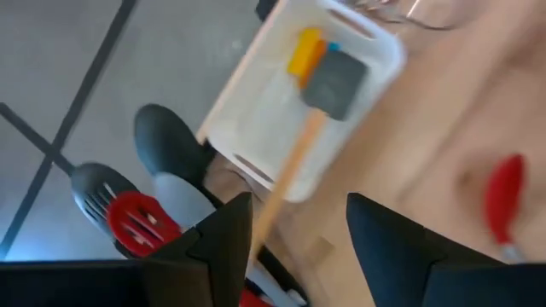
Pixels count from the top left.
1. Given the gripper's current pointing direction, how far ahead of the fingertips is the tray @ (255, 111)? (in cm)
Approximately 28.1cm
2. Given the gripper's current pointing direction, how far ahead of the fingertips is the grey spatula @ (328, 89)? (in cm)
Approximately 24.4cm
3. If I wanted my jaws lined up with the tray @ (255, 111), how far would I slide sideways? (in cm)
3.8cm left
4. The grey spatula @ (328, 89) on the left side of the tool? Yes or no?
No
